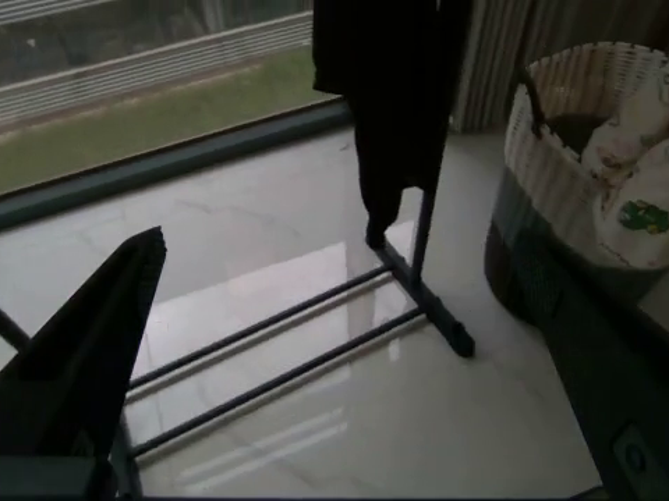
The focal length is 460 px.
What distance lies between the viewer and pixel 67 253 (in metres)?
1.132

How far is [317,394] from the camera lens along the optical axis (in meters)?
0.886

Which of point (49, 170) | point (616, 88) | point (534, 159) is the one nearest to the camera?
point (534, 159)

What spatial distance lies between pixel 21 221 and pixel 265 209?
67.8cm

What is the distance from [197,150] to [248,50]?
0.319m

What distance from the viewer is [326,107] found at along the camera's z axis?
144.9 cm

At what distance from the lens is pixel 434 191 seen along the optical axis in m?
0.824

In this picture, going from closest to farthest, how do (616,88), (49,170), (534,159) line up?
1. (534,159)
2. (616,88)
3. (49,170)

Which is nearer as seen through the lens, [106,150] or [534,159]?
[534,159]

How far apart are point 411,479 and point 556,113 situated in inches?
31.85

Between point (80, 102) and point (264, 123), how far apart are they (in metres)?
0.515

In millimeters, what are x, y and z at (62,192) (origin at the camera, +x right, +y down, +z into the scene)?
(-753, -160, 1195)

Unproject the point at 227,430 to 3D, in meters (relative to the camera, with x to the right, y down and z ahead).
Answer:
(-0.201, 0.340, 0.839)

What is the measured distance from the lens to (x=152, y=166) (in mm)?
1270

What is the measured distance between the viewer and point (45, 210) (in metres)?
1.196

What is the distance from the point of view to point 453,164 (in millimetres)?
1364

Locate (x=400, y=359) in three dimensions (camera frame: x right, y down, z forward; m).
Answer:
(0.133, 0.223, 0.937)

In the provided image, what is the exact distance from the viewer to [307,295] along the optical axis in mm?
1042

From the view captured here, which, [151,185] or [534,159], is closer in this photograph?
[534,159]

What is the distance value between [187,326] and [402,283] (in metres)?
0.496

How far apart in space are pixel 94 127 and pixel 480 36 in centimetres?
109.7

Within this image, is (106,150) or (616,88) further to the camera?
(106,150)

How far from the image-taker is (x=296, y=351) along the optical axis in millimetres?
950
